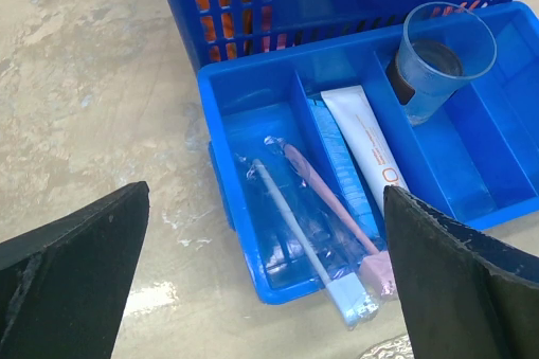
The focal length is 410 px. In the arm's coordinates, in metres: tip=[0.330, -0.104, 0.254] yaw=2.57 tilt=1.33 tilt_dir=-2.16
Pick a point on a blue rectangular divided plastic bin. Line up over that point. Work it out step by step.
Blue rectangular divided plastic bin: at (521, 141)
Going straight down, the gripper lands at: (256, 266)
Offset right in the picture ~ 0.285 m
Offset up in the picture ~ 0.145 m
Picture right, in the arm's axes = (cos(yaw), sin(yaw)) = (cos(2.57), sin(2.57)) = (-0.841, 0.541)
Picture up, in the arm's axes = (-sin(yaw), cos(yaw)) = (-0.541, -0.841)
Move = offset right * picture right + offset up * picture up = 0.285 * (-0.841, 0.541) + 0.145 * (-0.541, -0.841) = (-0.318, 0.032) m
Target = tip + move = (0.330, -0.104) + (-0.318, 0.032) = (0.012, -0.072) m
Distance to move = sqrt((-0.318)**2 + 0.032**2) = 0.320 m
Already lined up (within 0.02 m)? 0.320 >= 0.02, so no
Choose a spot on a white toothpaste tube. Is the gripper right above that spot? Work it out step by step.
White toothpaste tube: at (347, 104)
Going straight down, the gripper lands at: (256, 266)
Offset right in the picture ~ 0.090 m
Offset up in the picture ~ 0.172 m
Picture right, in the arm's axes = (cos(yaw), sin(yaw)) = (cos(2.57), sin(2.57)) = (-0.841, 0.541)
Picture up, in the arm's axes = (-sin(yaw), cos(yaw)) = (-0.541, -0.841)
Move = offset right * picture right + offset up * picture up = 0.090 * (-0.841, 0.541) + 0.172 * (-0.541, -0.841) = (-0.169, -0.096) m
Target = tip + move = (0.330, -0.104) + (-0.169, -0.096) = (0.161, -0.200) m
Distance to move = sqrt((-0.169)**2 + (-0.096)**2) = 0.194 m
Lined up (within 0.02 m)? 0.194 >= 0.02, so no
